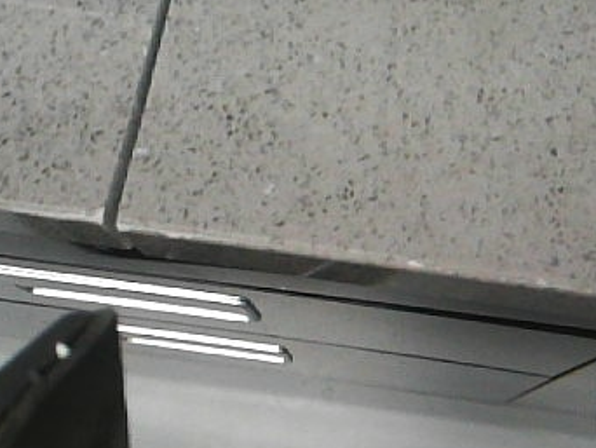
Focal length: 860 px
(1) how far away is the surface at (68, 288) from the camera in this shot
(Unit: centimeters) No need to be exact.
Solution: 59 centimeters
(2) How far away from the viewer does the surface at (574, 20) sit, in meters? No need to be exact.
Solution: 0.28 meters
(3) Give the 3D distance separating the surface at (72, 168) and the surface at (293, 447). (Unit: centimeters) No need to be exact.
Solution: 80 centimeters
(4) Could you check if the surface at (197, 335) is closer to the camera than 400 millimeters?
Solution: no
